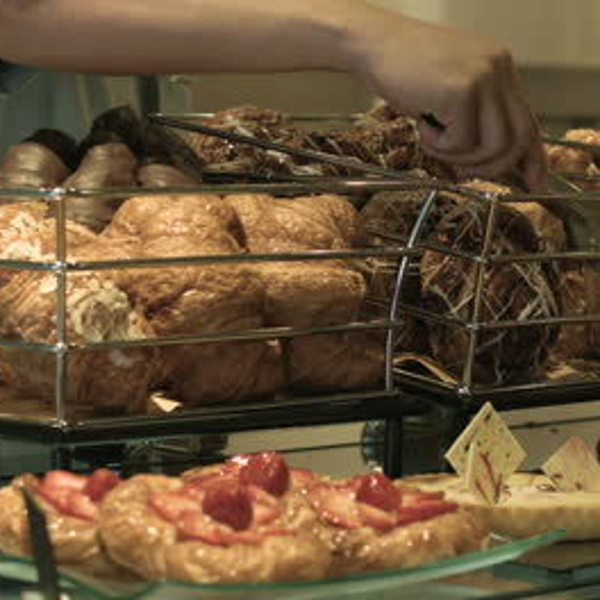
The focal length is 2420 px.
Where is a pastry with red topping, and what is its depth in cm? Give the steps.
Pixel: (214, 526)
Edge pixels: (98, 521), (312, 528)
Size in the image = √((312 − 98)² + (528 − 521)²) = 214 px
Real size ≈ 10.5 cm
Distance from the camera = focal length × real size ÷ size in the image = 2420 × 10.5 ÷ 214 = 118.7 cm
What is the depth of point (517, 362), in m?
1.578
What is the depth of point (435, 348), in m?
1.595
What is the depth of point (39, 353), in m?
1.394
